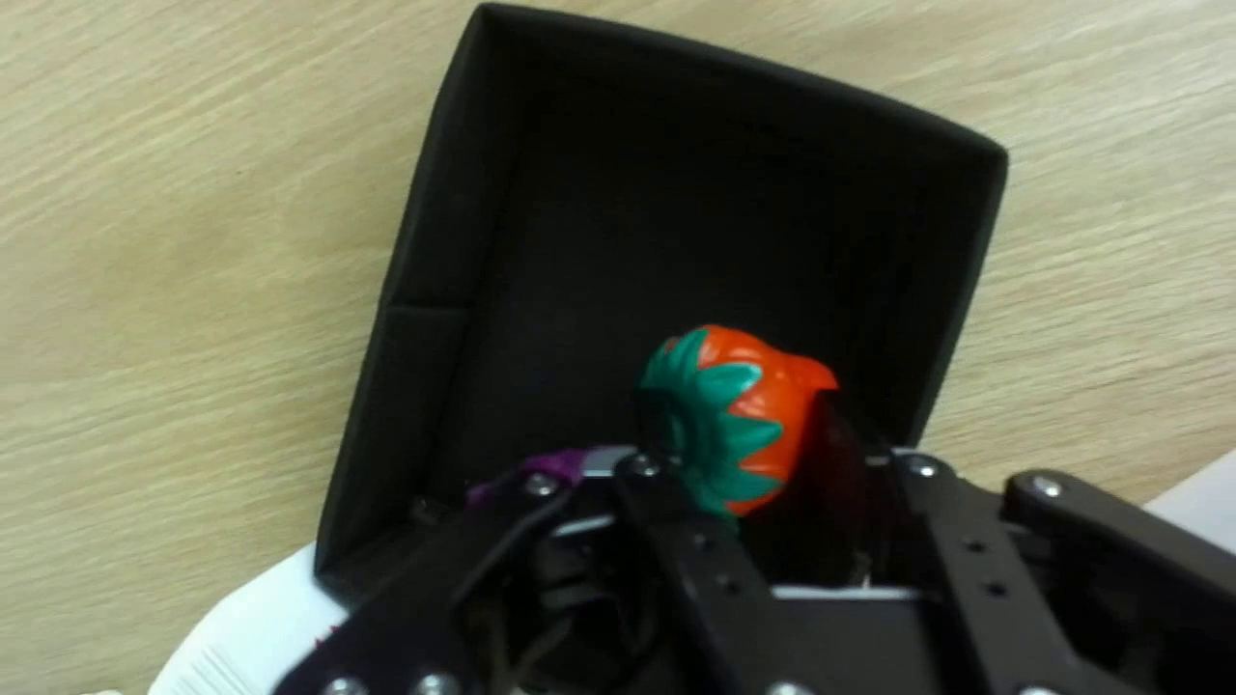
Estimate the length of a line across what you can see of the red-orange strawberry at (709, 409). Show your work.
Actual size ≈ 4.2 cm
Edge pixels: (642, 375), (800, 455)
Size in pixels = √((800 − 642)² + (455 − 375)²) = 177 px
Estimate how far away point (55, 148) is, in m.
0.266
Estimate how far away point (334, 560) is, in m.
0.198
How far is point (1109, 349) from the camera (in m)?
0.218
